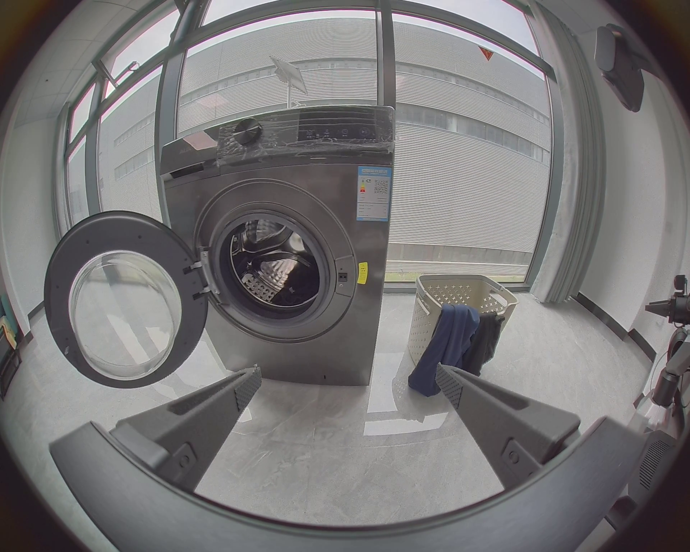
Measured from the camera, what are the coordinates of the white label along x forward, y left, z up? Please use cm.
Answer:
(33.8, -5.4, 18.9)
